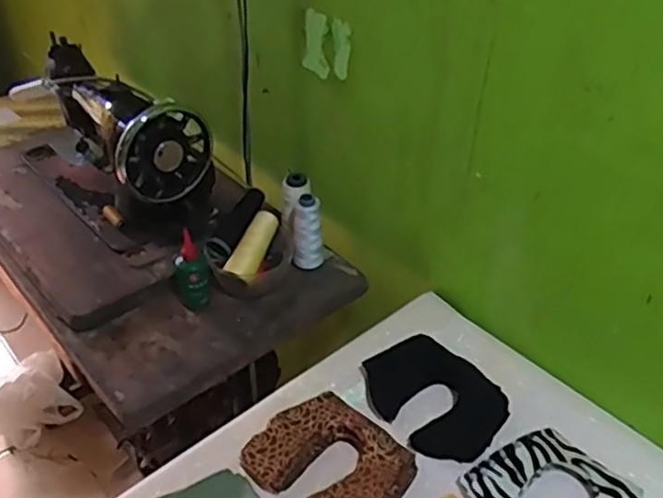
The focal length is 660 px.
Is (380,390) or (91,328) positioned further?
(91,328)

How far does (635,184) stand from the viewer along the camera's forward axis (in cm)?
62.6

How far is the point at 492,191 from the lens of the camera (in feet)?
2.534

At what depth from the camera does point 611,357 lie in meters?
0.745

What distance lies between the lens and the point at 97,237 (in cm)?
99.7

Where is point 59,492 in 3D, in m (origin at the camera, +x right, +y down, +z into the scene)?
(-0.635, 0.569, 1.509)

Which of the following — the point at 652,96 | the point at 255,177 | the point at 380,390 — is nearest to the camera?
the point at 652,96

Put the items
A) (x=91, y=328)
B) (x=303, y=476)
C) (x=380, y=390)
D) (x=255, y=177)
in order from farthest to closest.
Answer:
(x=255, y=177) > (x=91, y=328) > (x=380, y=390) > (x=303, y=476)

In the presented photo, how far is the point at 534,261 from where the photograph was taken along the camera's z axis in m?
0.775

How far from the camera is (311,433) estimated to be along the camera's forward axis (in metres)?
0.710

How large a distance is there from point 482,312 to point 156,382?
1.417 feet

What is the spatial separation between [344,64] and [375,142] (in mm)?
113

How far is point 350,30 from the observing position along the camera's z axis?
86.7 centimetres

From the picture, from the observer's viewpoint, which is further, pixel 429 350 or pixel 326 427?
pixel 429 350

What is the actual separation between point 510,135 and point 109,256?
588 mm

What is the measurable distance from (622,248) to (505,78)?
0.212m

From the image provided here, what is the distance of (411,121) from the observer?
82.4 cm

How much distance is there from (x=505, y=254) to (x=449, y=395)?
18.3 centimetres

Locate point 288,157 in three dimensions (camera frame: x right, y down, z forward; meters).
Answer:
(-0.069, -0.144, 1.052)

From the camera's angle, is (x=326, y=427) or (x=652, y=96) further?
(x=326, y=427)

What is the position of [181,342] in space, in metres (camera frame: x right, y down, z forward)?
(-0.194, 0.122, 0.846)

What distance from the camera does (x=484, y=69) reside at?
2.338 ft

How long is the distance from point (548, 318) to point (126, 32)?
1.056 m
